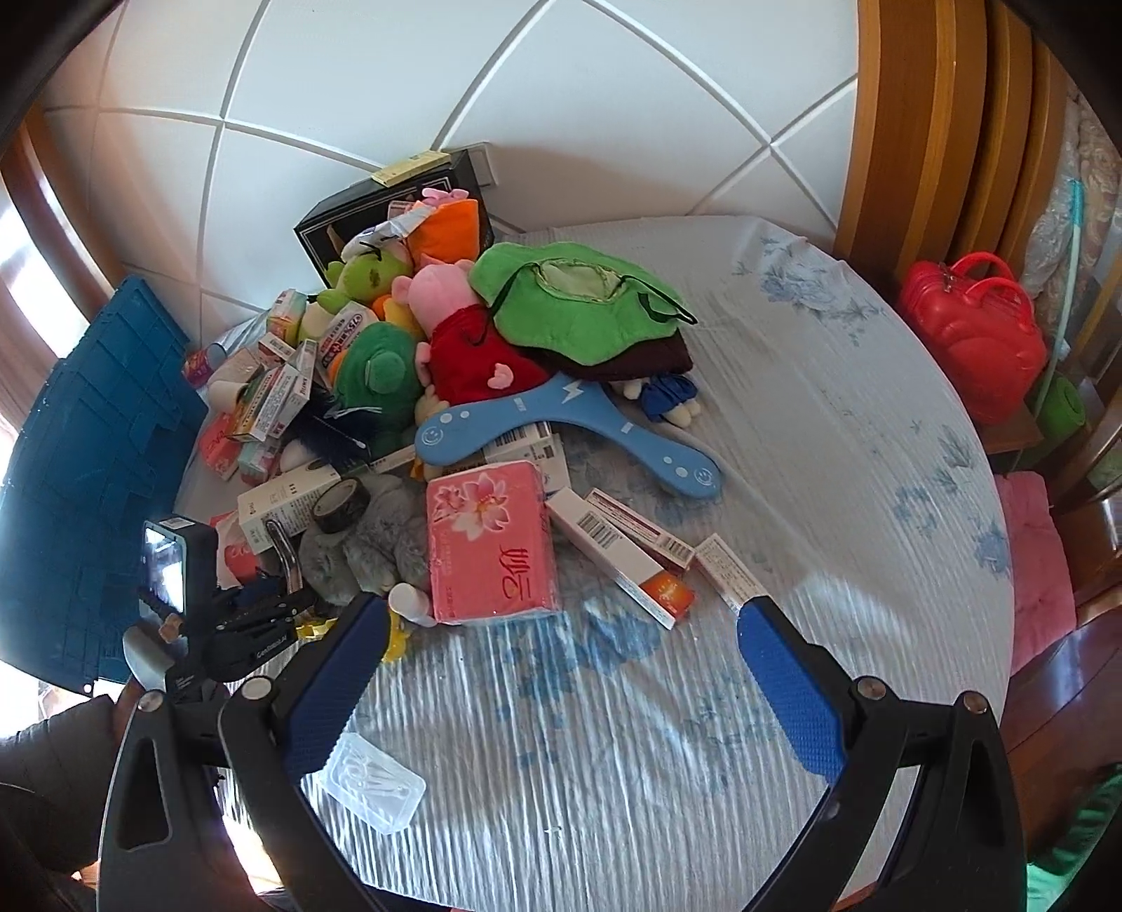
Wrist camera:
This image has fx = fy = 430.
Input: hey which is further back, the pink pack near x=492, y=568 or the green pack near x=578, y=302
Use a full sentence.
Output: In this photo, of the pink pack near x=492, y=568 and the green pack near x=578, y=302, the more distant one is the green pack.
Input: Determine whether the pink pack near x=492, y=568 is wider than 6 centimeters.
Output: yes
